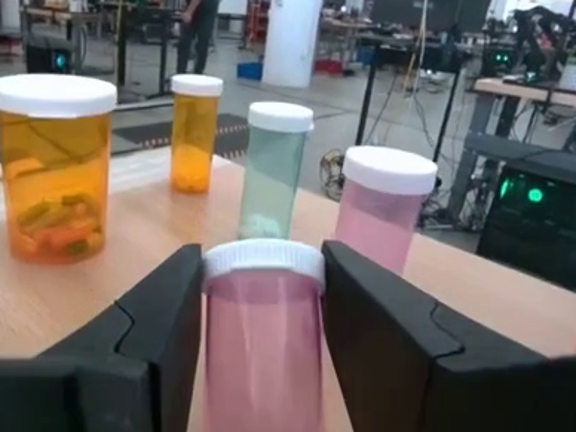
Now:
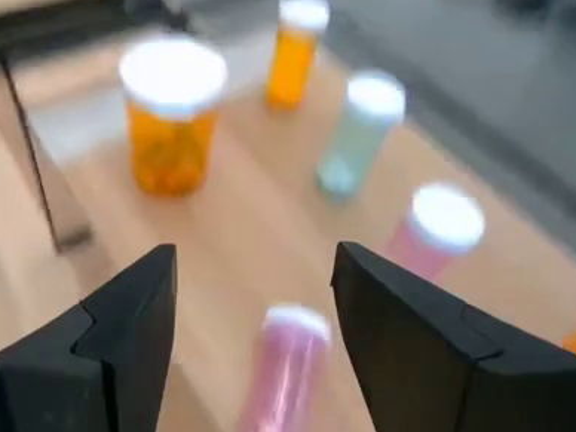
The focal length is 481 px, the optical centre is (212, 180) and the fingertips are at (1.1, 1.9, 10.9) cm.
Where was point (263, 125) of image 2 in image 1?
[171, 206]
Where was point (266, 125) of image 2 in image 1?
[174, 206]
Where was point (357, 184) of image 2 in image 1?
[284, 232]
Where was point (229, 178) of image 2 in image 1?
[133, 243]
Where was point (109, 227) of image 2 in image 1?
out of view
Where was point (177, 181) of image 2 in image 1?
[66, 240]
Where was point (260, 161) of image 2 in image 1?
[170, 231]
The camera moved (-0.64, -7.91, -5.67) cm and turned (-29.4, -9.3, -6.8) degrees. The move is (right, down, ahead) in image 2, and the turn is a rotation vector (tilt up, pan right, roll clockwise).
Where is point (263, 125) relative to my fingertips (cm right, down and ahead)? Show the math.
In image 1: (171, 206)
Lens distortion: small
With the camera's turn undone = (171, 206) rotated by (29.4, 9.3, 6.8) degrees = (264, -59)
Disparity in y = -59 - 125 = -184 px
Pixels from centre = -59 - 180 = -239 px
Depth = (focal length * move down - pixels from centre * move ahead) / disparity = (481 * (-7.91) - (-239) * (-5.67)) / (-184) = (-3804.71 - 1355.13) / (-184) = -5159.84 / (-184) = 28.0 cm
Right of the camera = (x - centre x) * depth / focal length = (263 - 212) * 28.0 / 481 = 3.0 cm
Down from the camera = (y - centre y) * depth / focal length = (125 - 180) * 28.0 / 481 = -3.2 cm
From the fingertips = (right, down, depth) - fingertips = (3.0, -3.2, 28.0) - (1.1, 1.9, 10.9) = (1.9, -5.1, 17.1) cm
Between the fingers? no
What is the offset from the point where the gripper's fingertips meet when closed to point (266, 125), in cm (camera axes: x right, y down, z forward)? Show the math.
In image 1: (174, 206)
Lens distortion: small
With the camera's turn undone = (174, 206) rotated by (29.4, 9.3, 6.8) degrees = (267, -58)
Disparity in y = -58 - 125 = -183 px
Pixels from centre = -58 - 180 = -238 px
Depth = (focal length * move down - pixels from centre * move ahead) / disparity = (481 * (-7.91) - (-238) * (-5.67)) / (-183) = (-3804.71 - 1349.46) / (-183) = -5154.17 / (-183) = 28.2 cm
Right of the camera = (x - centre x) * depth / focal length = (266 - 212) * 28.2 / 481 = 3.2 cm
Down from the camera = (y - centre y) * depth / focal length = (125 - 180) * 28.2 / 481 = -3.2 cm
From the fingertips = (right, down, depth) - fingertips = (3.2, -3.2, 28.2) - (1.1, 1.9, 10.9) = (2.1, -5.1, 17.3) cm
Between the fingers? no
